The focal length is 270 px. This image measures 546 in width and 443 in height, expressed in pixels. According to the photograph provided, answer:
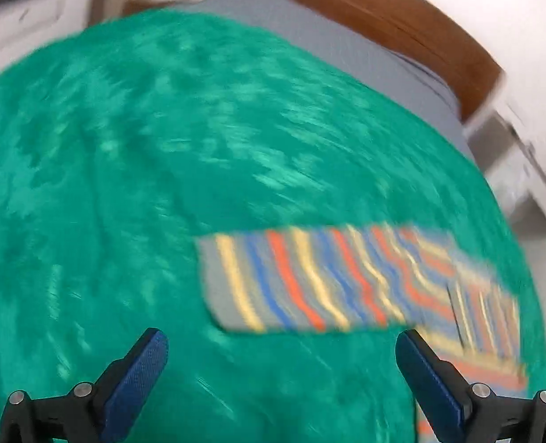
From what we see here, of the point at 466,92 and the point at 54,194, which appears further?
the point at 466,92

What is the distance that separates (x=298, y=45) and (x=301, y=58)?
26.5cm

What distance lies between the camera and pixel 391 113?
2.485ft

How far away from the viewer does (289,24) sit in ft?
3.278

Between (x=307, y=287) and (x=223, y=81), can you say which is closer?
(x=307, y=287)

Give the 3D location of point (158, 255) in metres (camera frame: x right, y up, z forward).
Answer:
(-0.101, -0.028, 0.223)

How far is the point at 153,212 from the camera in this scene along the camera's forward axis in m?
0.246

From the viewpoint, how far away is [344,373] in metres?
0.218

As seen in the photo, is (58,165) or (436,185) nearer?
(58,165)

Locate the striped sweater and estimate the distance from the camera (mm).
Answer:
(327, 282), 270 mm

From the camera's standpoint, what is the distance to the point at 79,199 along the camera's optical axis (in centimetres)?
22.0

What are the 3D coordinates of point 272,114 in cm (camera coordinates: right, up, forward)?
(-0.2, 18.1, 43.5)

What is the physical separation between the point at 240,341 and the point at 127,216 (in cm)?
15.5

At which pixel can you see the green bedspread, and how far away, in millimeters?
[106,171], 251 millimeters

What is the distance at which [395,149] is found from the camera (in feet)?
1.858

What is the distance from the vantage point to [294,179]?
0.348m

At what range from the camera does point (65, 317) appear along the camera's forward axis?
0.155 meters

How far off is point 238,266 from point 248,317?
50 millimetres

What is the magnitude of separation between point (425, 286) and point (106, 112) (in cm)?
49.7

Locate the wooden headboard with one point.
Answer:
(372, 19)
